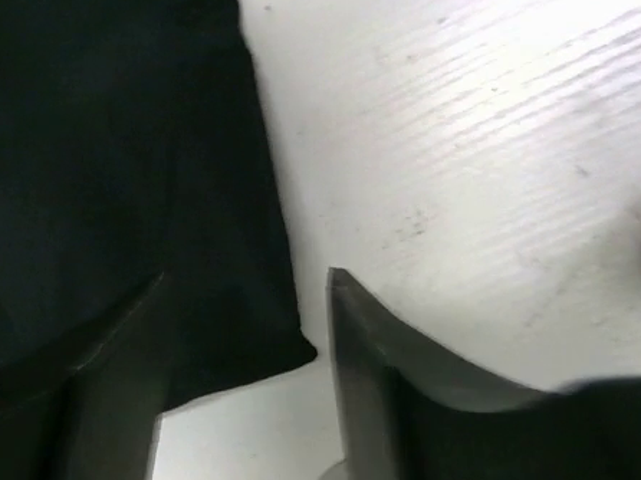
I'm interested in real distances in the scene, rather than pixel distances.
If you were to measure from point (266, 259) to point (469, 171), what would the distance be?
0.075 m

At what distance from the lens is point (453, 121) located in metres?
0.188

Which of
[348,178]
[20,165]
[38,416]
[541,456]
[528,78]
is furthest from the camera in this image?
[20,165]

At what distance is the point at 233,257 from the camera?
206 mm

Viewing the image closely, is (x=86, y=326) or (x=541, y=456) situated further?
(x=86, y=326)

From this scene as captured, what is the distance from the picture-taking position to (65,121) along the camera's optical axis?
9.16 inches

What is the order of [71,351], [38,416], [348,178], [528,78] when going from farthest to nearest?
[348,178]
[528,78]
[71,351]
[38,416]

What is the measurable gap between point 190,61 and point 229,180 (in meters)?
0.050

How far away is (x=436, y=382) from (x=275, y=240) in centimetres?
13.1

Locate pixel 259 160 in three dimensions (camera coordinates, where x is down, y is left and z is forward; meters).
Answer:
(-0.029, 0.022, 0.205)

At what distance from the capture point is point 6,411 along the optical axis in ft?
0.203

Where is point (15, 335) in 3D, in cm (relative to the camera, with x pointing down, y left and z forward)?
(4.4, 13.8, 24.8)

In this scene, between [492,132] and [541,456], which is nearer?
[541,456]

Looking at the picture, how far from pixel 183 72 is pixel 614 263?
0.532ft

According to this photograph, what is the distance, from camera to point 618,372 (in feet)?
0.583

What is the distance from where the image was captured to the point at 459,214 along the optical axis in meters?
0.190

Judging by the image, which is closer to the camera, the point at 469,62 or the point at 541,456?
the point at 541,456

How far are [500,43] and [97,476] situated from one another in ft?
0.542

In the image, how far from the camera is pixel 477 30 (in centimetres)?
18.4

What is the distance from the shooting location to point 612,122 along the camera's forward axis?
0.173 meters

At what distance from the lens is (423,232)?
0.636 ft

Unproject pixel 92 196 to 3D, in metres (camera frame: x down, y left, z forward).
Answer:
(-0.018, 0.095, 0.230)
